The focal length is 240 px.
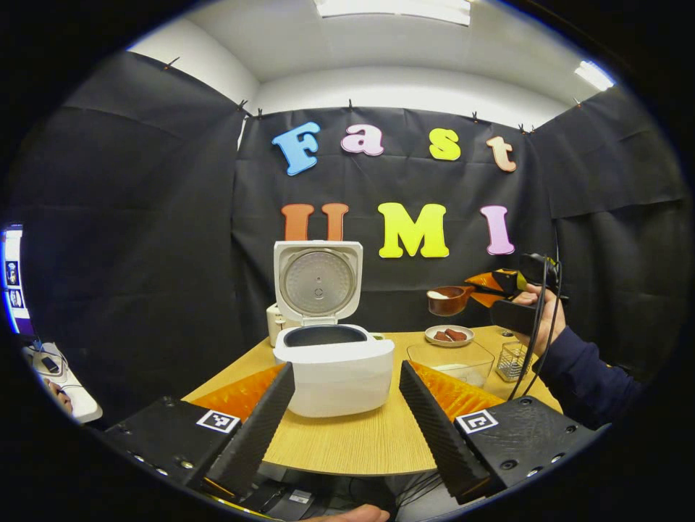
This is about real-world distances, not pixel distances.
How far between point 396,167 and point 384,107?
44.9 centimetres

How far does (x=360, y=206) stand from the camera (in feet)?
3.27

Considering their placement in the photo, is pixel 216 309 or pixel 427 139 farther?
pixel 427 139

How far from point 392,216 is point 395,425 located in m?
0.89

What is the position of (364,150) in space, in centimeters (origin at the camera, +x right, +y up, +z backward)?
(7.7, 60.2, -99.1)

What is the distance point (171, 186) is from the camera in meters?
0.65

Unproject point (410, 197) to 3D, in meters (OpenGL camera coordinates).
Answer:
(0.287, 0.329, -0.990)

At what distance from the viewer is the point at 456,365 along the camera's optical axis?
522mm

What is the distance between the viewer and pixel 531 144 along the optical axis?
0.85m

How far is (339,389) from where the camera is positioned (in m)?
0.33

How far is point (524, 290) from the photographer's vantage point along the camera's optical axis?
34.2 cm

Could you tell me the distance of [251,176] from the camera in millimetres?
976

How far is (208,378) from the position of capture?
741mm

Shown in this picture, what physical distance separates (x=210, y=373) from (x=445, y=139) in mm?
1690

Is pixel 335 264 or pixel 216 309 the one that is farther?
pixel 216 309

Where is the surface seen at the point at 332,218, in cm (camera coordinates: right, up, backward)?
(-6.6, 21.0, -99.5)

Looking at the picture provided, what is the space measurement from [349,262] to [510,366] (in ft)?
1.75

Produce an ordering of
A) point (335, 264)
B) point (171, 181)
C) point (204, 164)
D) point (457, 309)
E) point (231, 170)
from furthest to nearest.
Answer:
point (231, 170) > point (204, 164) > point (171, 181) > point (335, 264) > point (457, 309)

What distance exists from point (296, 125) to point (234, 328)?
1178 mm

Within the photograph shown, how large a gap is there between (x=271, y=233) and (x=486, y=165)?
3.690 ft

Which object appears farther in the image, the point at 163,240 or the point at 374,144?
the point at 374,144

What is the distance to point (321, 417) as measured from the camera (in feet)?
1.14

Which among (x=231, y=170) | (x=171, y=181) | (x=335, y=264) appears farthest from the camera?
(x=231, y=170)
